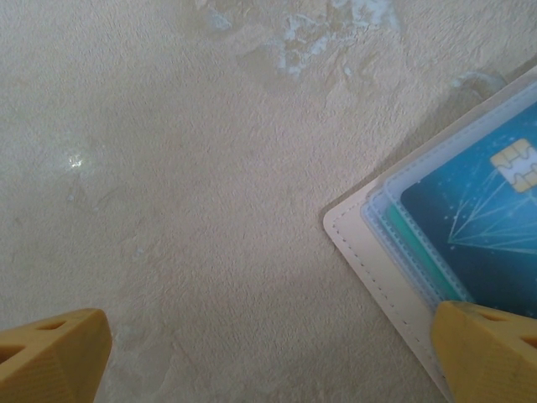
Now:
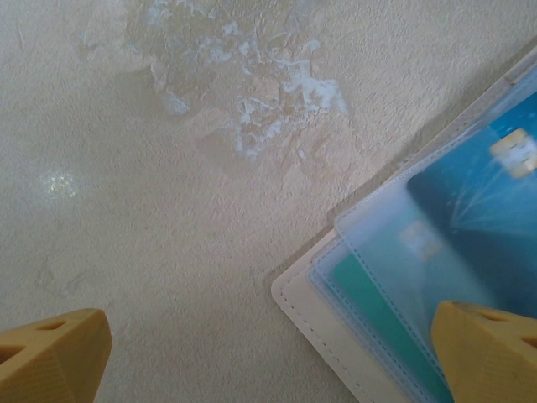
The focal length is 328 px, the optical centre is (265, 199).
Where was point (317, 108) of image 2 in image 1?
[367, 24]
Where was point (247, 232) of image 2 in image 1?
[286, 151]
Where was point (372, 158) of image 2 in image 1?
[424, 76]
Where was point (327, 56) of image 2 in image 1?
out of view
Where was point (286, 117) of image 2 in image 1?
[333, 33]
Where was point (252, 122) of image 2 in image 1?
[296, 38]
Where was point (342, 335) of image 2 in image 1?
[383, 257]
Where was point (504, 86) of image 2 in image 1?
out of view
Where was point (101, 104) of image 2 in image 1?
[140, 21]
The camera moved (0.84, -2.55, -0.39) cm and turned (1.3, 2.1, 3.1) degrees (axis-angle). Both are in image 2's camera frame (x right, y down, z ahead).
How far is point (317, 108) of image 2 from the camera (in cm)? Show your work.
In image 1: (367, 24)
Lens distortion: small
Corrected for the turn = (367, 24) rotated by (-1.3, -2.1, -3.1) degrees = (344, 30)
Shift in y = 30 - 108 = -78 px
Pixels from centre = 30 - 199 = -169 px
Depth = (focal length * move down - pixels from centre * move ahead) / shift = (328 * (-2.55) - (-169) * (-0.39)) / (-78) = (-836.4 - 65.91) / (-78) = -902.31 / (-78) = 11.6 cm
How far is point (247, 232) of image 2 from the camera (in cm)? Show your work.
In image 1: (286, 151)
Lens distortion: small
Corrected for the turn = (286, 151) rotated by (-1.3, -2.1, -3.1) degrees = (271, 158)
Shift in y = 158 - 232 = -74 px
Pixels from centre = 158 - 199 = -41 px
Depth = (focal length * move down - pixels from centre * move ahead) / shift = (328 * (-2.55) - (-41) * (-0.39)) / (-74) = (-836.4 - 15.99) / (-74) = -852.39 / (-74) = 11.5 cm
